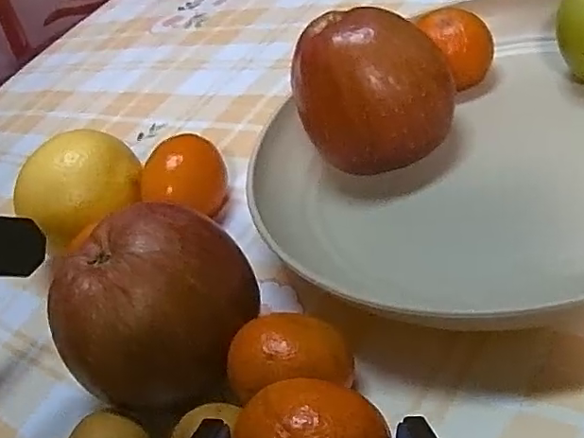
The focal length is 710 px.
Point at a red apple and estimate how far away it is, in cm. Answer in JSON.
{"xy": [372, 92], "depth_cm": 24.4}
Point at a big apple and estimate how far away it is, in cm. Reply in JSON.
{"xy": [153, 305], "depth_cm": 19.6}
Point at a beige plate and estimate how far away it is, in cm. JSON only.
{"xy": [536, 305], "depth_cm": 17.4}
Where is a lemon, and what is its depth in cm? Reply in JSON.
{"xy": [77, 182], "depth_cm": 27.7}
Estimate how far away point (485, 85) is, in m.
0.29
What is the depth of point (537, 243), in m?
0.22
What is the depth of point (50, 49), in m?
0.57
